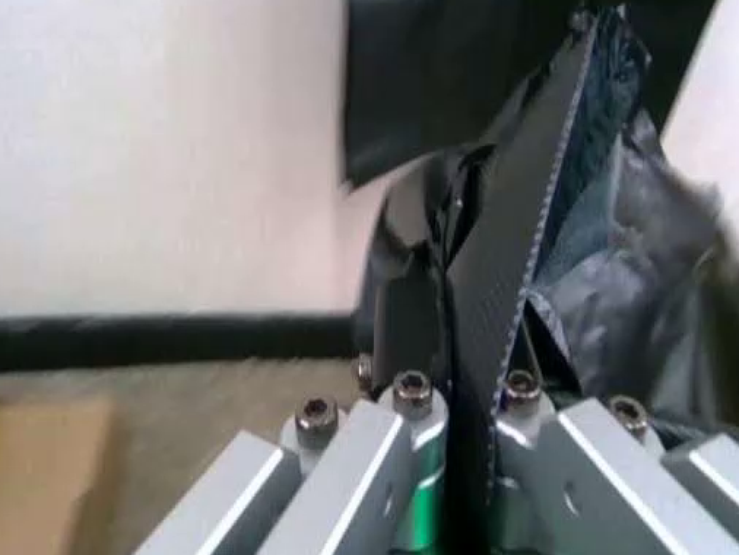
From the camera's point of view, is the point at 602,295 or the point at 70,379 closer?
the point at 602,295

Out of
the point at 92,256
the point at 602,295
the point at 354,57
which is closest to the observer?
the point at 602,295

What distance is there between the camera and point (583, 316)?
20.4 cm

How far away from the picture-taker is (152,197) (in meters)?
0.419

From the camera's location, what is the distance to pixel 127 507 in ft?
1.375

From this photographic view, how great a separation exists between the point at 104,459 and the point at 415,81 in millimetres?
334

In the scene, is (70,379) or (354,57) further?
(70,379)

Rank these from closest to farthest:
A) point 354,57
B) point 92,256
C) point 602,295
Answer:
point 602,295 → point 354,57 → point 92,256

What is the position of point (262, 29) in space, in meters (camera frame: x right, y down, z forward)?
(-0.081, -0.141, 0.362)

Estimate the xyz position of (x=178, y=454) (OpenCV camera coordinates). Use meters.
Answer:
(-0.179, 0.125, 0.457)

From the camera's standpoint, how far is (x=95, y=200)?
41.4cm

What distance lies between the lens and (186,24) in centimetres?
35.3

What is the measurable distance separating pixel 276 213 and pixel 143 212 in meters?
0.114

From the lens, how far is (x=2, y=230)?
1.371 ft

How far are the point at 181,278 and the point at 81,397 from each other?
0.453 feet

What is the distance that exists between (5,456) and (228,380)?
18.8 cm

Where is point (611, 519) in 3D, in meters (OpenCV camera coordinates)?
(0.035, 0.027, 0.068)

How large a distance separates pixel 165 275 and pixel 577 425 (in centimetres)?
45.0

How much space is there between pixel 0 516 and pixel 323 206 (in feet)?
0.980

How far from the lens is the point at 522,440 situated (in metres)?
0.088

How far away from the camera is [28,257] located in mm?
436

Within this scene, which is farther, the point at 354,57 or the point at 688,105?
the point at 688,105

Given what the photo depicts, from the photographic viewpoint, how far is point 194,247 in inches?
17.74
